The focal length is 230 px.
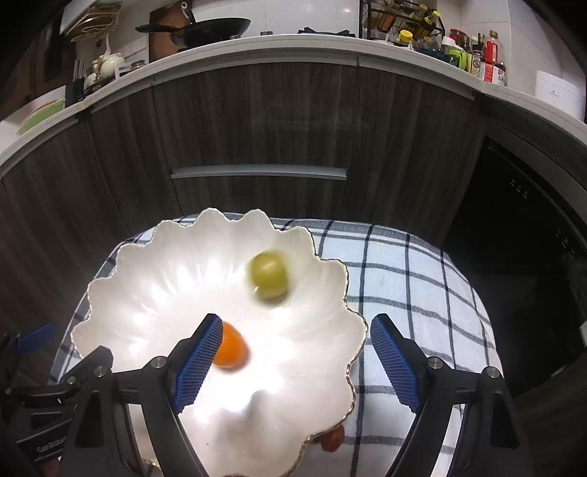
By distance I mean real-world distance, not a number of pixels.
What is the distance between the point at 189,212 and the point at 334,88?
0.65 m

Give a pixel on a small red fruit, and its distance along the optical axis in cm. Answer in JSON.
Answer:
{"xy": [332, 438], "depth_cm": 14.0}

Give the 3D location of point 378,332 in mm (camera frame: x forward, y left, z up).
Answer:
(99, -40, -38)

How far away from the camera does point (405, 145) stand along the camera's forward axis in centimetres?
52.9

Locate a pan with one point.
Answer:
(206,29)

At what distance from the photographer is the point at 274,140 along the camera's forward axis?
572 millimetres

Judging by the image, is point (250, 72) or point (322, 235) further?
point (250, 72)

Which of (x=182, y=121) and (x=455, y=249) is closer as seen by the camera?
(x=182, y=121)

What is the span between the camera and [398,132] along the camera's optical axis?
0.51 meters

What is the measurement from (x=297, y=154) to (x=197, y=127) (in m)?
0.31

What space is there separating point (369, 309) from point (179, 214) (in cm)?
79.3

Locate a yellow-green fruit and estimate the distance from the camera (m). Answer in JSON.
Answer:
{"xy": [267, 273], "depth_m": 0.226}

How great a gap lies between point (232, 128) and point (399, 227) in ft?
2.07

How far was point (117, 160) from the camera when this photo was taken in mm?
606

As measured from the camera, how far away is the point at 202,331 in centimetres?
8.9

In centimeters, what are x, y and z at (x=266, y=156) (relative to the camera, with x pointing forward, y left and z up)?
(61.0, 8.6, 28.2)

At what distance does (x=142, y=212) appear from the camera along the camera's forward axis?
791 mm

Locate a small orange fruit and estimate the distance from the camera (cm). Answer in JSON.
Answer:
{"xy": [230, 348], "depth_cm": 18.4}

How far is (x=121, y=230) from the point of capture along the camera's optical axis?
0.83 metres

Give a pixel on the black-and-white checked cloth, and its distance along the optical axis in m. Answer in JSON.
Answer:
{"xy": [403, 278], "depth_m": 0.271}

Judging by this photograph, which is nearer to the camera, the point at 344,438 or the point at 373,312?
the point at 344,438

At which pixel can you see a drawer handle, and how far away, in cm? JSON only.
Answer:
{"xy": [258, 171], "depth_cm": 64.1}

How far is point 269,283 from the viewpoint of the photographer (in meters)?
0.23
